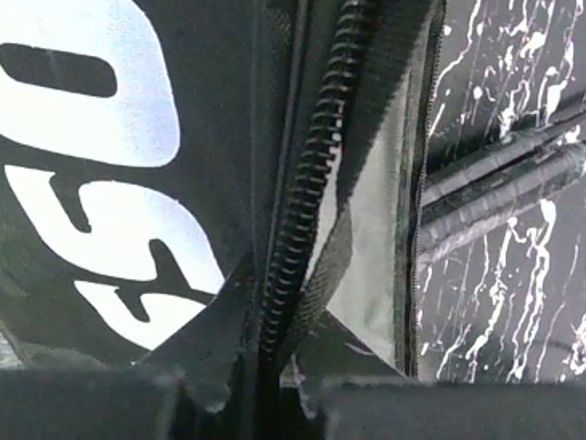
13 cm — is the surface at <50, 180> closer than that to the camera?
nope
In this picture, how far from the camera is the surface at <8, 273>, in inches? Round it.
9 in
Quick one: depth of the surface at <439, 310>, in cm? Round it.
41 cm
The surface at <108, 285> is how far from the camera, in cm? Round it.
23 cm
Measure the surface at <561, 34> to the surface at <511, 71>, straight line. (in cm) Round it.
5 cm
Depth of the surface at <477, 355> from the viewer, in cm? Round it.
46 cm
